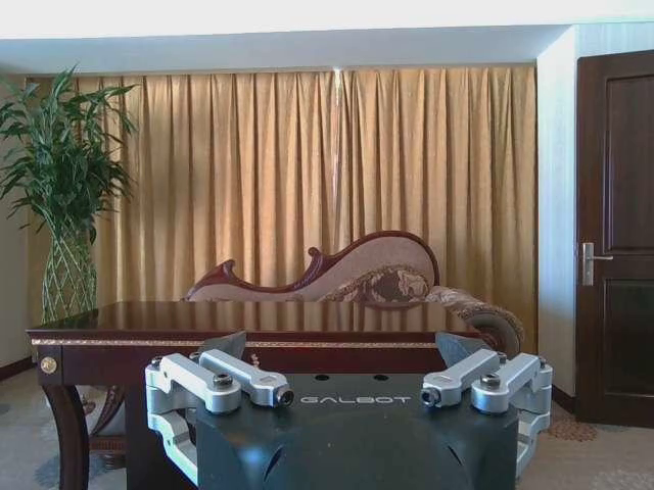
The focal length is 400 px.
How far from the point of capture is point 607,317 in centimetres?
215.2

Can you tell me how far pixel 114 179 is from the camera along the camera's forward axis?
2.834 m

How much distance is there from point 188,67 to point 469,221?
7.956ft

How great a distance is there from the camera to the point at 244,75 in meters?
3.166

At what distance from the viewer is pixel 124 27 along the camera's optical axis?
7.785ft

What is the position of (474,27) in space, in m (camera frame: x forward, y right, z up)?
(2.334, 0.897, 1.304)

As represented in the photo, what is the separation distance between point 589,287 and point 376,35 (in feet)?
6.262

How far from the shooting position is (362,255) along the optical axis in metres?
2.592

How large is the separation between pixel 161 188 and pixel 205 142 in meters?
0.513

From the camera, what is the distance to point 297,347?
1.019m

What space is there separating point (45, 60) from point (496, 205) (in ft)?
11.245

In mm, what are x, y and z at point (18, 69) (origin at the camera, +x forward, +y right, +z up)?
(2882, -2200, 1297)

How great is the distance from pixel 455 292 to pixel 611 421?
3.557ft

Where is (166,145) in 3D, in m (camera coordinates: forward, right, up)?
(3.201, -1.253, 0.826)

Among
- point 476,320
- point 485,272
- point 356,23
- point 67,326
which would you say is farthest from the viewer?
point 485,272

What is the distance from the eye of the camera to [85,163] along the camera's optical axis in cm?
236.0

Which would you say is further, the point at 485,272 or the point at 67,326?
the point at 485,272

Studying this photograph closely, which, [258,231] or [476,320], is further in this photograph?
[258,231]

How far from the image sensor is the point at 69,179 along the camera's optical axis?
2.461 m

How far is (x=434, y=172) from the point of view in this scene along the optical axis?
3138mm

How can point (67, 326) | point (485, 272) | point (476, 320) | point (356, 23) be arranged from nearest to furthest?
point (67, 326), point (476, 320), point (356, 23), point (485, 272)

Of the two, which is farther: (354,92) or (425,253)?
(354,92)

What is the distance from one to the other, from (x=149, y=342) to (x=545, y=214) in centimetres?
253.8
